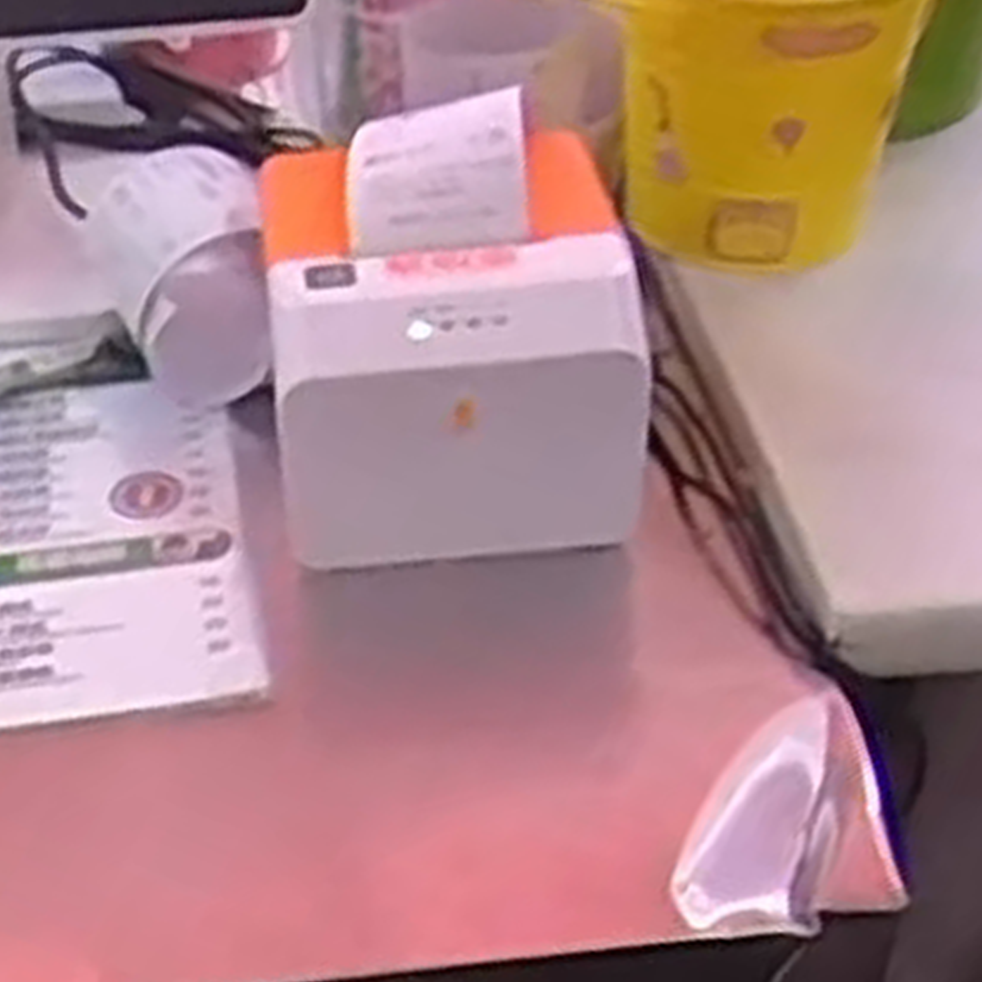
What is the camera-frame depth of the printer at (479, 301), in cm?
60.2
